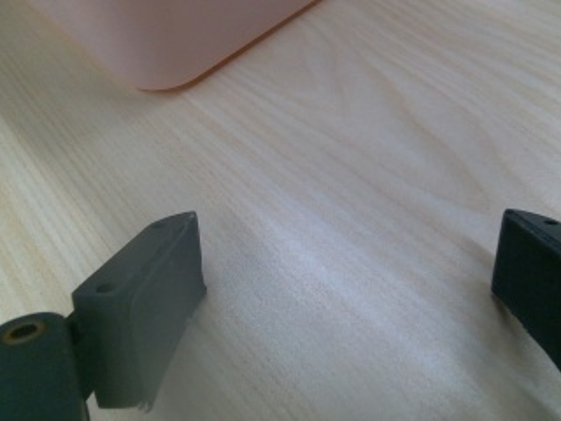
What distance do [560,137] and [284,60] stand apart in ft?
0.335

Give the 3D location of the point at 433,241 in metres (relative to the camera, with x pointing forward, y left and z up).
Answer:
(0.106, -0.044, -0.009)

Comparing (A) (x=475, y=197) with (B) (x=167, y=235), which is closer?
(B) (x=167, y=235)

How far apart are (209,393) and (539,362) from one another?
0.081m

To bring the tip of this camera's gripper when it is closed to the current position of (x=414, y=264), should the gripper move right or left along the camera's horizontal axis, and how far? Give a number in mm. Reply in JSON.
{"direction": "right", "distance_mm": 18}

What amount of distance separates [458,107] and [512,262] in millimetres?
70

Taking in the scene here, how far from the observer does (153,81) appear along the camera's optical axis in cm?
13.8

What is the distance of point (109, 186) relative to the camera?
0.126m

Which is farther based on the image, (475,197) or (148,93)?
(148,93)

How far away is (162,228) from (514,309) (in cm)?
8.0

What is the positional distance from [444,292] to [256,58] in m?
0.109

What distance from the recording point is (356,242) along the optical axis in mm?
109

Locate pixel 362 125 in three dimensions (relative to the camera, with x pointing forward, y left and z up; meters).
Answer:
(0.129, -0.028, 0.029)

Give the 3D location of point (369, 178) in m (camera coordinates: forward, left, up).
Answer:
(0.119, -0.028, 0.010)

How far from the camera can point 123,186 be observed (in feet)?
0.412

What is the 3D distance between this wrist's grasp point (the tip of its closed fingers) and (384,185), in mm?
21

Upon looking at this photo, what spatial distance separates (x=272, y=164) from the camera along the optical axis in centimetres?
12.5

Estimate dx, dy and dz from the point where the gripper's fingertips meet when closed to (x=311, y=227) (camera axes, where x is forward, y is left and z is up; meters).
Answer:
(0.001, 0.010, 0.001)

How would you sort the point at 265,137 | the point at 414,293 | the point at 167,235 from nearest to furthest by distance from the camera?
the point at 167,235 → the point at 414,293 → the point at 265,137

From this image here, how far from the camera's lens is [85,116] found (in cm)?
14.2

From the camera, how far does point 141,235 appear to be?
0.079 m

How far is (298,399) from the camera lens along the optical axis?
9.1 centimetres

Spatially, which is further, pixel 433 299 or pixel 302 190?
pixel 302 190

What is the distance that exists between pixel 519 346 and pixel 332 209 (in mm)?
61

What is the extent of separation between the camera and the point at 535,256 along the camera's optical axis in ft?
0.239

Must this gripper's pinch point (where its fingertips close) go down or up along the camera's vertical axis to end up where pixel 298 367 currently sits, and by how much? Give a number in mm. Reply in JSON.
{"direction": "down", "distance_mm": 32}

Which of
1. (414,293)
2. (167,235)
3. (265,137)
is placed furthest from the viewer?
(265,137)
